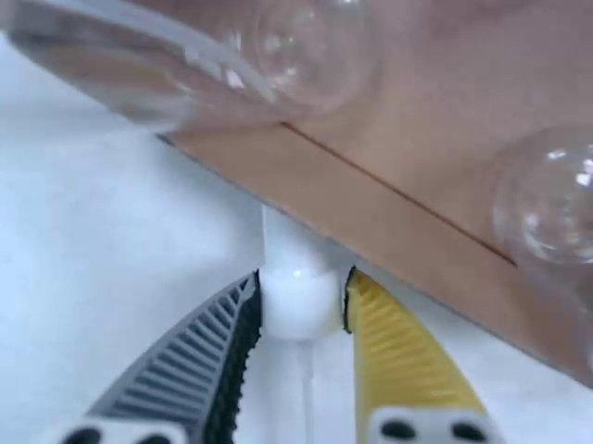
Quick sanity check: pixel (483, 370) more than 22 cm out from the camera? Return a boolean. false
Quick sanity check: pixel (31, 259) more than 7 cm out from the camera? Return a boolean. true
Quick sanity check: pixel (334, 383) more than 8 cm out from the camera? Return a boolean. true
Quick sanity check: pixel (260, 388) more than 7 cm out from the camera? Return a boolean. true
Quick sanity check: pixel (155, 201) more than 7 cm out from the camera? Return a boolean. true
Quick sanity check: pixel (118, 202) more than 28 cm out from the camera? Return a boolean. false
